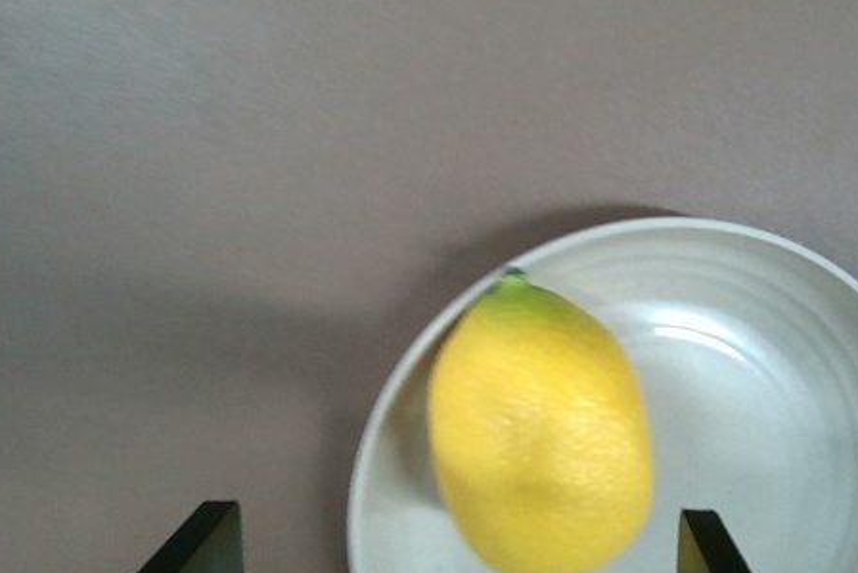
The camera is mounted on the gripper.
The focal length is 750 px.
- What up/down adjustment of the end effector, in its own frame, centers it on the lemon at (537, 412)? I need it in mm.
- Up by 23 mm.
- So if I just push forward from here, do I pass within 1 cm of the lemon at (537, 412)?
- No.
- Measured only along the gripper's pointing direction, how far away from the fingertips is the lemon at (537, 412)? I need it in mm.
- 25 mm.
